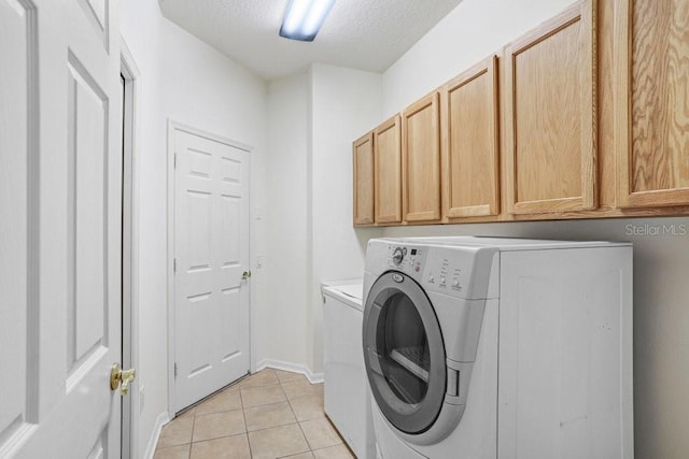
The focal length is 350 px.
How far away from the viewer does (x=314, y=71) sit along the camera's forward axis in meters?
3.13

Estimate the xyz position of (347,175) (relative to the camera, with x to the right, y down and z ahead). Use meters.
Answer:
(0.02, -0.49, 3.24)

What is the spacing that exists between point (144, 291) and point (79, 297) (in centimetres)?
147

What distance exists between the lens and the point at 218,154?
2.92 metres

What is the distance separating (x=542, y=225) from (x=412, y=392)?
0.98 m

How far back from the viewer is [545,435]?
1.08 m

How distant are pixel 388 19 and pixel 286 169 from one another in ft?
4.95

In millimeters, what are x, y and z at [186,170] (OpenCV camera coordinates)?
(-1185, -445, 2664)

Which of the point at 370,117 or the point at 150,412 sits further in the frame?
the point at 370,117

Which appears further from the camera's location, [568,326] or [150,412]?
[150,412]

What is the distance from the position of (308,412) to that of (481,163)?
6.86 ft

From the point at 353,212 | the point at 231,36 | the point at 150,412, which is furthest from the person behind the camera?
the point at 353,212

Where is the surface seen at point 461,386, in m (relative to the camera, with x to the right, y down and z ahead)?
(0.35, 0.47, 1.05)

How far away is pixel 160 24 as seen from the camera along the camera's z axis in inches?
93.7

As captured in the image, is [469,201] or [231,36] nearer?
[469,201]

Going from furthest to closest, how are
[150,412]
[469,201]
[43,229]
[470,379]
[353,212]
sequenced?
[353,212] > [150,412] > [469,201] > [470,379] > [43,229]

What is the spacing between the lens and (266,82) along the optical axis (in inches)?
136

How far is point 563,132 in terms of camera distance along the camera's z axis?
48.6 inches

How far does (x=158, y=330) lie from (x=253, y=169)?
159cm

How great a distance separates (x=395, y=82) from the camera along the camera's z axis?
3098 millimetres

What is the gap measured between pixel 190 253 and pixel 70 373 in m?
2.11

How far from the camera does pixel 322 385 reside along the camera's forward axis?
3.02 m

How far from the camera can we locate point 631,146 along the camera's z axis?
1.01 metres
